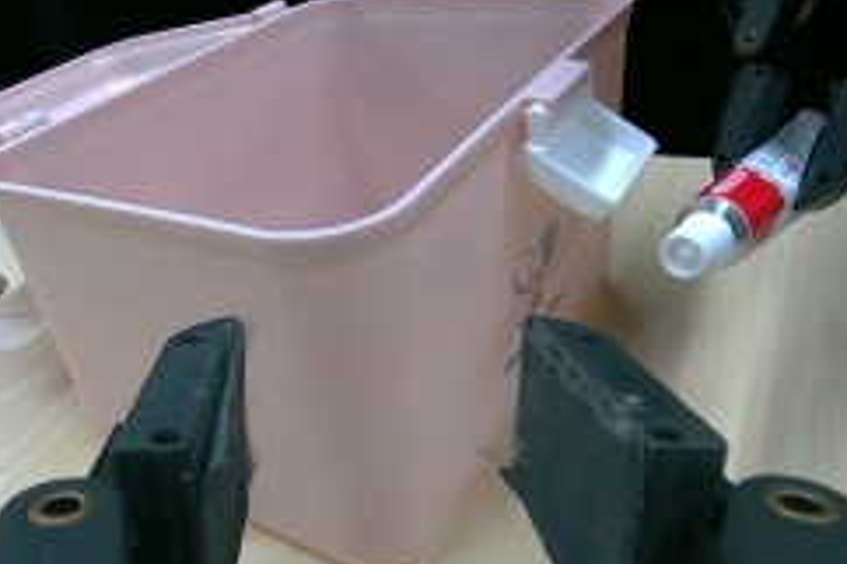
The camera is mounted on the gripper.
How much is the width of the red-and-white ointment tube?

2.2 cm

